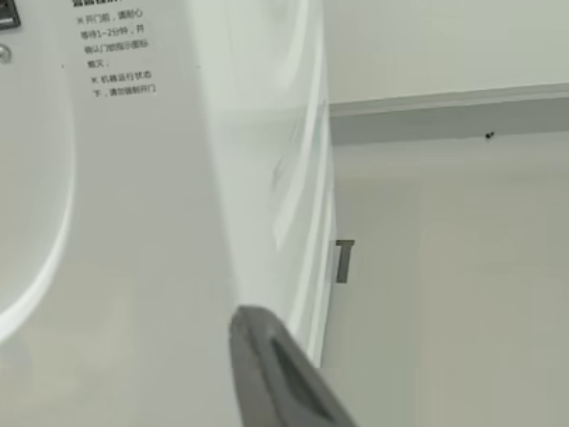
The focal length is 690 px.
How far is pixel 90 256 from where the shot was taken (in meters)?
0.357

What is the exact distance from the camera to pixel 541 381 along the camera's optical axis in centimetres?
69.2

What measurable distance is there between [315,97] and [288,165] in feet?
0.492

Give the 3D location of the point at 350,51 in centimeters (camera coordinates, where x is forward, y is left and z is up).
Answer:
(93.3, -7.7, 20.3)

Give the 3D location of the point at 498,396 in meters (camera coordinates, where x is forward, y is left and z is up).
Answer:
(0.681, -0.183, -0.164)

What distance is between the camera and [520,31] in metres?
0.918

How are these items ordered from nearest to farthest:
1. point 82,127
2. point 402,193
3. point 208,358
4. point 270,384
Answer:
1. point 270,384
2. point 82,127
3. point 208,358
4. point 402,193

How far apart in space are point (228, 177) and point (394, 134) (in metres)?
0.759

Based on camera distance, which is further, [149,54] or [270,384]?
[149,54]

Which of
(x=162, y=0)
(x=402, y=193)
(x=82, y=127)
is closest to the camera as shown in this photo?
(x=162, y=0)

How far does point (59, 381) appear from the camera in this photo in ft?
1.397

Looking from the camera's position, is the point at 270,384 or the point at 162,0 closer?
the point at 270,384

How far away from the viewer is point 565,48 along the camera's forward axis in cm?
92.8

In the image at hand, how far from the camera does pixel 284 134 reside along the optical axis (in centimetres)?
48.9

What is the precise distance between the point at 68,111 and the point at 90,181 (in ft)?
0.122

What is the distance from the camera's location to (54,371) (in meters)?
0.421

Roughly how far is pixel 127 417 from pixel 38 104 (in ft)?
0.726

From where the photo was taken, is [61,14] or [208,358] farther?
[208,358]

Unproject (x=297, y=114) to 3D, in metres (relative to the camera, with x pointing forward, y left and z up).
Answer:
(0.538, -0.007, 0.073)

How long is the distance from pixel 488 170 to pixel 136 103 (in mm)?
735

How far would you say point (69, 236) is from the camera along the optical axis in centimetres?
35.1

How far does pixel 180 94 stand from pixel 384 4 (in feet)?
2.135

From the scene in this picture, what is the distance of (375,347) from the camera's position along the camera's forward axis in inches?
29.10
